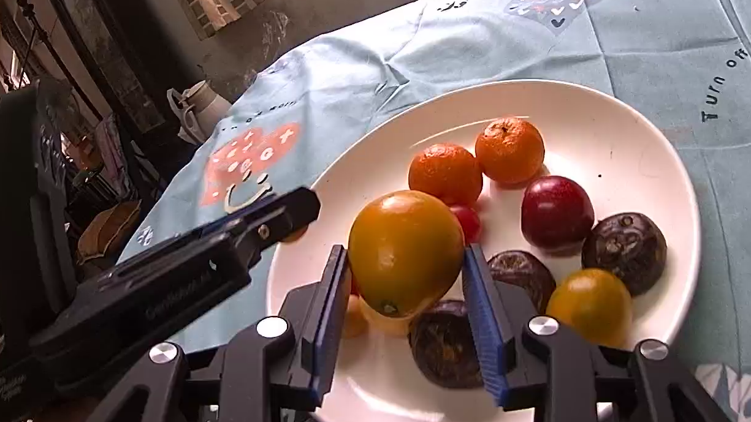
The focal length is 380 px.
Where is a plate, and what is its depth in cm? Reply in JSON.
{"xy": [628, 128], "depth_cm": 20.2}
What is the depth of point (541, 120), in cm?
25.6
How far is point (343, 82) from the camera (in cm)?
47.0
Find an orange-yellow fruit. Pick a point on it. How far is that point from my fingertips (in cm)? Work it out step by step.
Where the fingertips would meet: pixel (412, 264), depth ≈ 12.9 cm
Orange-yellow fruit: pixel (405, 250), depth ≈ 10.7 cm
Forward = object depth - fingertip depth = 10.7 - 12.9 = -2.2 cm
Right of the fingertips ≈ -0.2 cm
Down from the fingertips ≈ -1.1 cm
Total distance = √(forward² + right² + down²) = √((-2.2)² + (-0.2)² + (-1.1)²) = 2.5 cm
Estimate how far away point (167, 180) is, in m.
1.79
